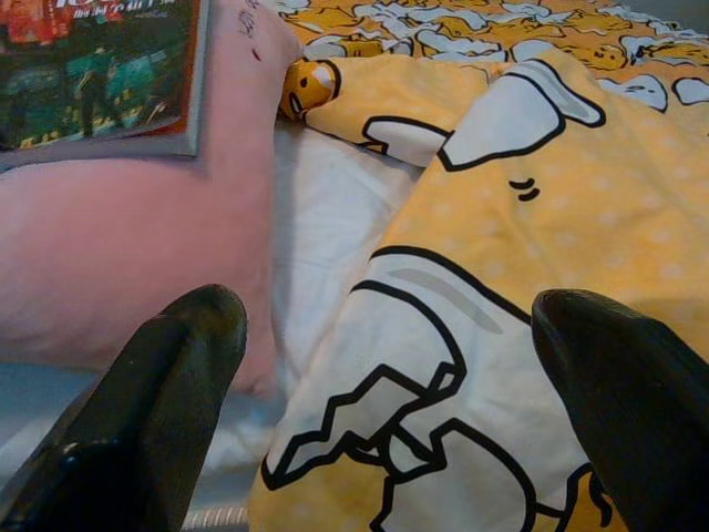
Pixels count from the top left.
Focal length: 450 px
range to the surface at (332,255) ... 30.6 centimetres
the yellow blanket at (532,223) distance from viewpoint ... 28.0 centimetres
depth to the surface at (236,84) ... 29.0 centimetres
depth of the surface at (503,108) ... 33.5 centimetres
